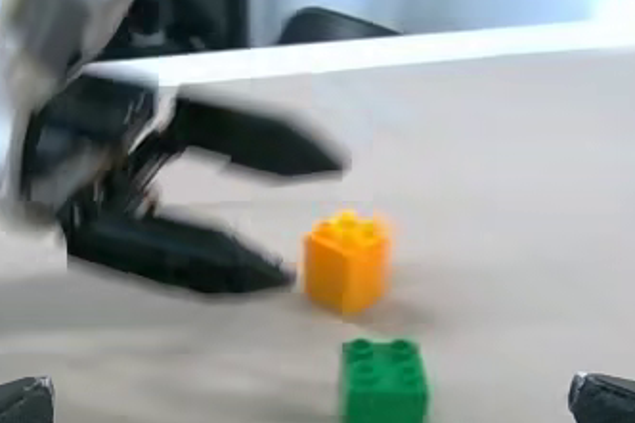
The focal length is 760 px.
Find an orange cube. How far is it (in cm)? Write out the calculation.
Location: (345, 261)
Opposite edges: (340, 312), (350, 211)
Apparent span = √((350 − 340)² + (312 − 211)²) = 101 px
True span ≈ 5.0 cm
Distance from the camera = focal length × true span ÷ apparent span = 760 × 5.0 ÷ 101 = 37.6 cm
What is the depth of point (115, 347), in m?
0.355
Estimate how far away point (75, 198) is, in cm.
28.6
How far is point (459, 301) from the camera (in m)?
0.381
